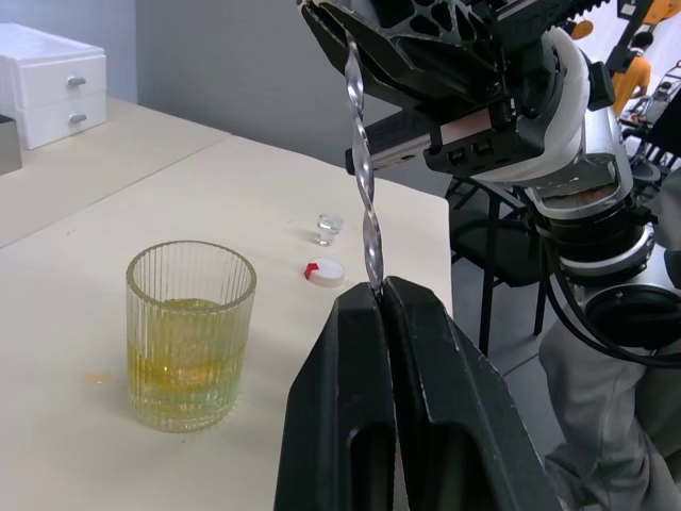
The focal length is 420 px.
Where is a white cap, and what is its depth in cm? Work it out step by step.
Location: (324, 273)
Endpoints: (306, 267), (343, 277)
Apparent size = √((343 - 306)² + (277 - 267)²) = 38 px
Physical size ≈ 3.8 cm
Distance from the camera = focal length × physical size / apparent size = 420 × 3.8 / 38 = 42.0 cm
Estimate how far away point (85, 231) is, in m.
0.403
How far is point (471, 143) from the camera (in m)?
0.145
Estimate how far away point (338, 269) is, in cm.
43.4
